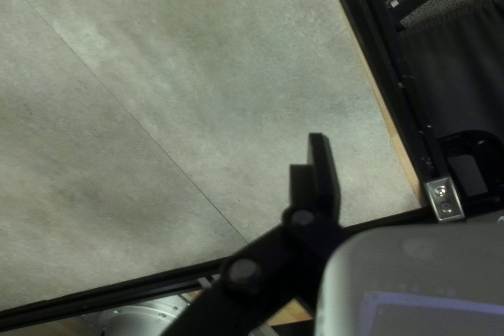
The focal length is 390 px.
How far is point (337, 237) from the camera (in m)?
0.093
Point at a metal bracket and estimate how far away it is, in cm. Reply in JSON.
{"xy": [444, 198], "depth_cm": 29.0}
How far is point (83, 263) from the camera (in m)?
0.418
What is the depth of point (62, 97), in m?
0.279
